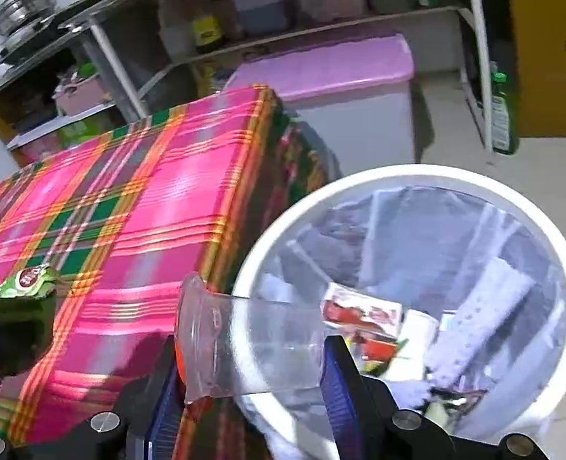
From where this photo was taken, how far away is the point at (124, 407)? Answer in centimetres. About 8.0 centimetres.
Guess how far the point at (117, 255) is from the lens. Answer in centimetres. About 31.4 centimetres.
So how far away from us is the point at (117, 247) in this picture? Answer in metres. About 0.324 metres.
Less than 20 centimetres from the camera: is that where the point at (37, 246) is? Nope.
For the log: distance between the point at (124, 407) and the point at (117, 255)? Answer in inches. About 10.1 inches.
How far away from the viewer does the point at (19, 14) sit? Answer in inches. About 46.0 inches.
